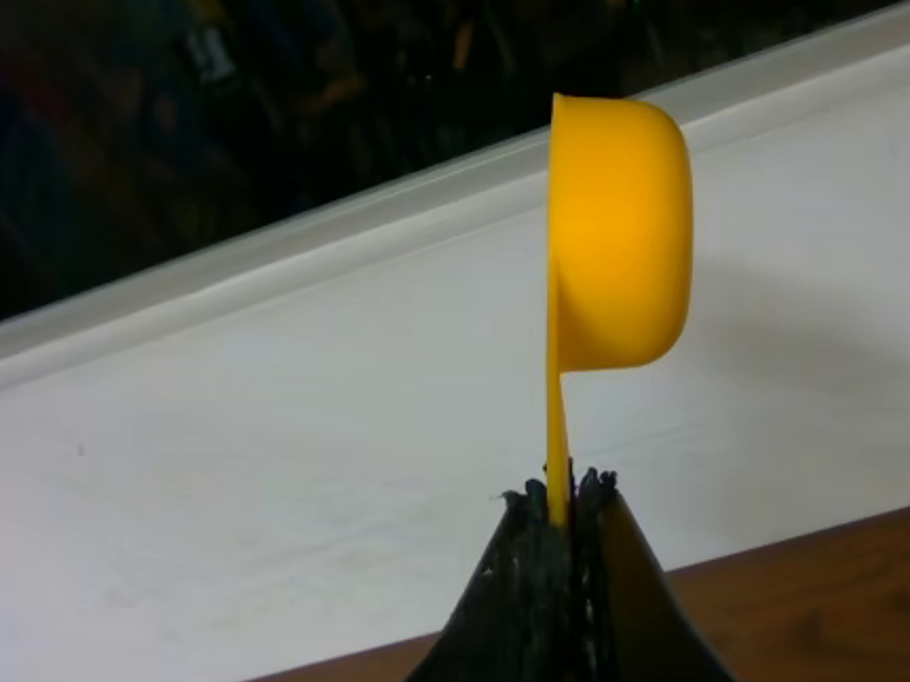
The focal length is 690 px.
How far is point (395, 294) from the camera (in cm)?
42.2
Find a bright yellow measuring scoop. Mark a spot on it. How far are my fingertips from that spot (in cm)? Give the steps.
Where the fingertips would meet: at (551, 560), depth ≈ 9.5 cm
Bright yellow measuring scoop: at (617, 144), depth ≈ 11.2 cm
Ahead = object depth - fingertip depth = 11.2 - 9.5 = 1.7 cm
Right of the fingertips ≈ 1.1 cm
Down from the fingertips ≈ -6.2 cm
Distance = sqrt(ahead^2 + right^2 + down^2) = sqrt(1.7^2 + 1.1^2 + (-6.2)^2) = 6.5 cm
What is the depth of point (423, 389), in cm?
45.9
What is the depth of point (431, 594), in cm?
56.8
